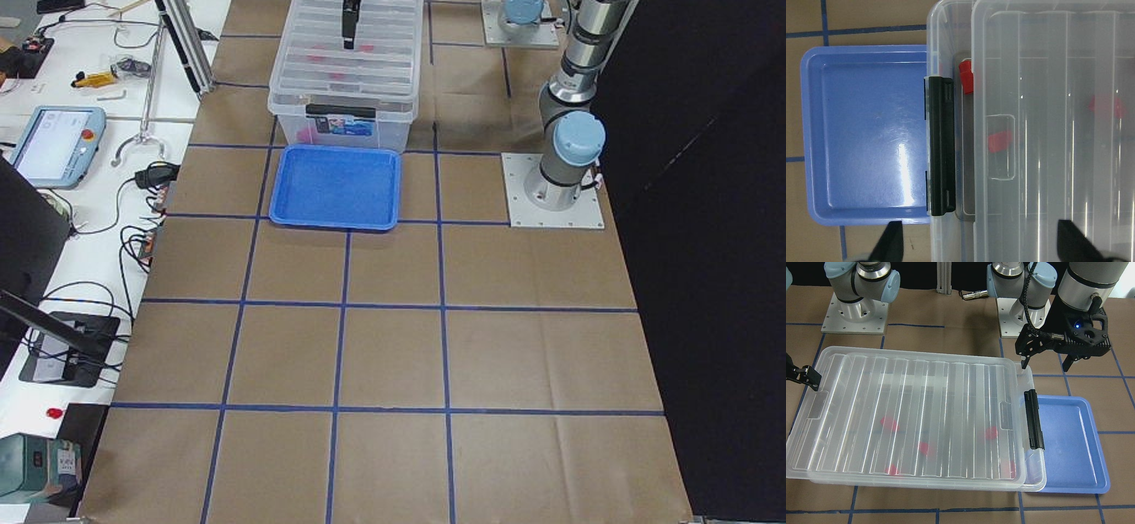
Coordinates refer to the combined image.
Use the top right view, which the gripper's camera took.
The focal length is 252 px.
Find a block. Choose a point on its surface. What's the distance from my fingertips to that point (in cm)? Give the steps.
Where the fingertips would meet: pixel (981, 222), depth ≈ 16.0 cm
Block: pixel (966, 76), depth ≈ 45.4 cm
Forward = object depth - fingertip depth = 45.4 - 16.0 = 29.4 cm
Right of the fingertips ≈ -0.6 cm
Down from the fingertips ≈ -15.6 cm
Straight-line distance = √(forward² + right² + down²) = √(29.4² + (-0.6)² + (-15.6)²) = 33.3 cm
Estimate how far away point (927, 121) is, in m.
0.328
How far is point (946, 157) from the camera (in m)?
0.328
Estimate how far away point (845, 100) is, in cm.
49.0
